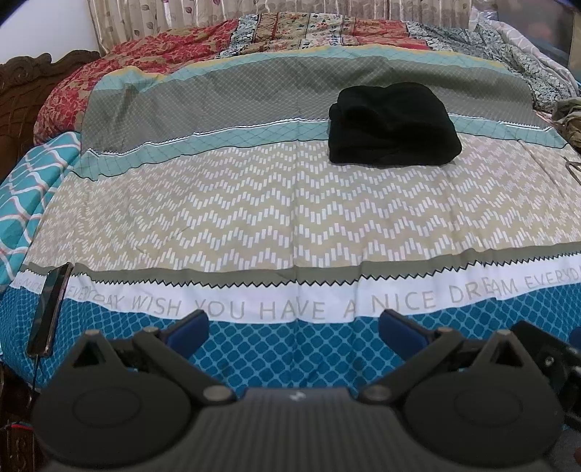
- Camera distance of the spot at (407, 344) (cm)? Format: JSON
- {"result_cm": 10.8}
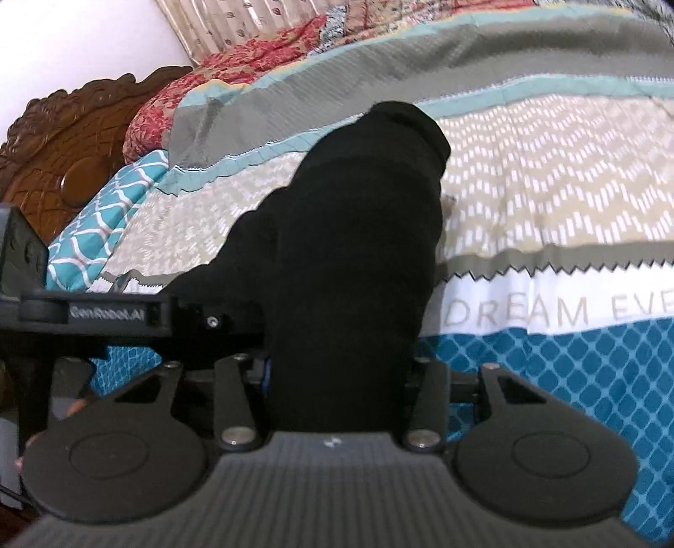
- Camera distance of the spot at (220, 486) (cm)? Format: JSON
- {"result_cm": 4.2}
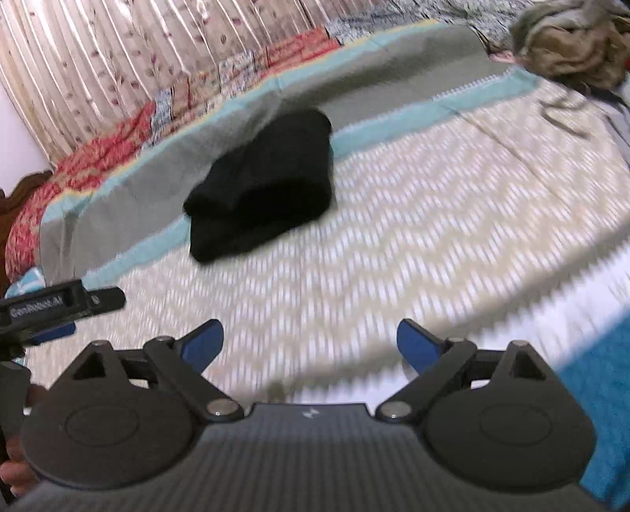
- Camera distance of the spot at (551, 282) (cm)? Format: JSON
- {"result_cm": 16.6}
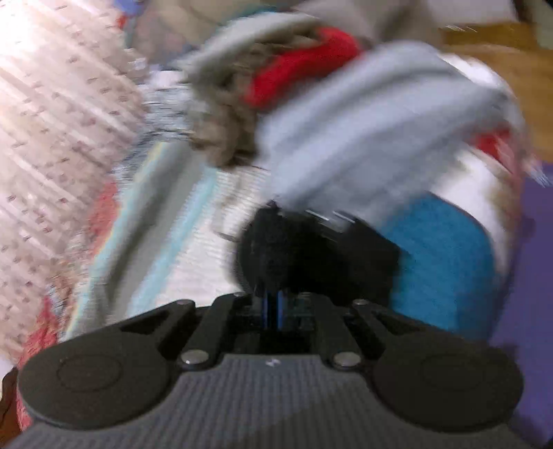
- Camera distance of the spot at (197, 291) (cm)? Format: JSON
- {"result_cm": 37.6}
